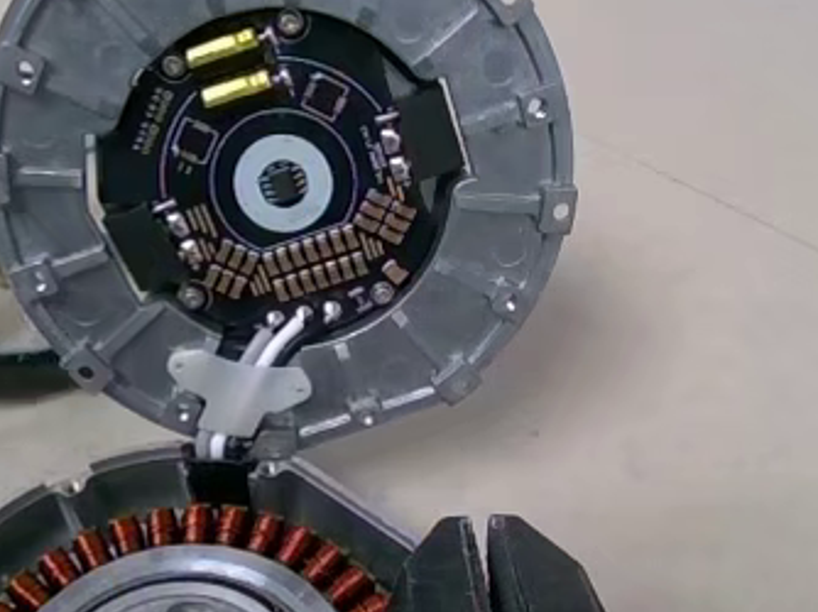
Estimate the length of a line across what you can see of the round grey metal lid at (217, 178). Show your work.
Real size ~ 8.3 cm
Edge pixels: (2, 257), (554, 56)
Size in the image = sqrt((554 - 2)**2 + (257 - 56)**2) = 587 px
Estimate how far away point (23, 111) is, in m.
0.129
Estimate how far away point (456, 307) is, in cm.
15.0
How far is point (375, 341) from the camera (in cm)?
15.0
